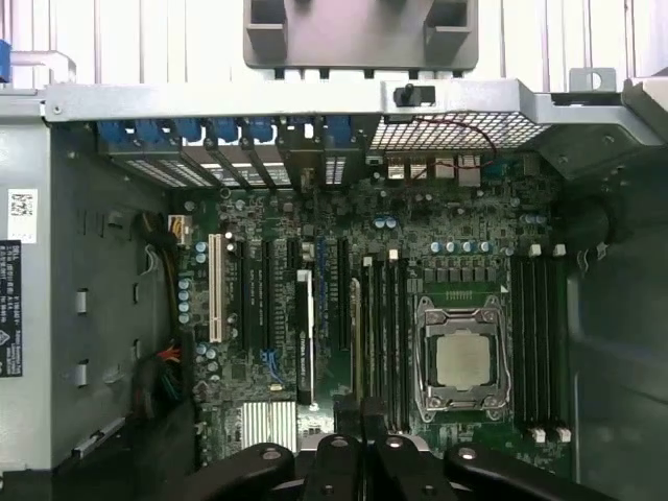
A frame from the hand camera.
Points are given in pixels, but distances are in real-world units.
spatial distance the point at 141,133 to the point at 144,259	106 mm
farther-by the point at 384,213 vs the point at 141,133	122 mm
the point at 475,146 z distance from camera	302 mm
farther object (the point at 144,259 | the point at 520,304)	the point at 520,304
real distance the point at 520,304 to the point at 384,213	135 mm
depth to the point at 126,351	267 mm
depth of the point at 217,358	337 mm
